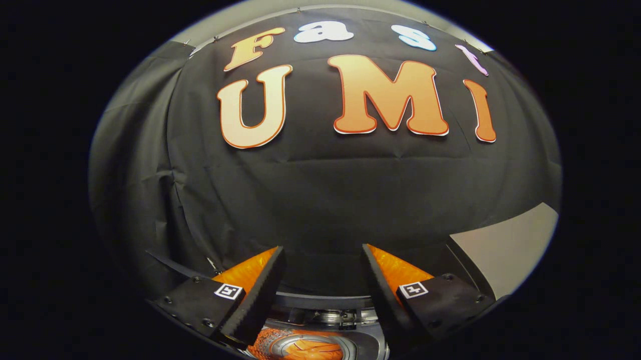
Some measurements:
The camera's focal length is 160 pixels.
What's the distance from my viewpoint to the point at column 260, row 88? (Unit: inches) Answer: 17 inches
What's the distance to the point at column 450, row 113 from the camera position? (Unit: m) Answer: 0.35 metres
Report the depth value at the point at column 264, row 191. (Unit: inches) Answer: 21 inches
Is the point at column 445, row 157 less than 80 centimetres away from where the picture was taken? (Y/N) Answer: Y
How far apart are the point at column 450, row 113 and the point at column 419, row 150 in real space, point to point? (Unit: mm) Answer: 199 millimetres
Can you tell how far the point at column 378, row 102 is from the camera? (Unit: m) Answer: 0.38 metres
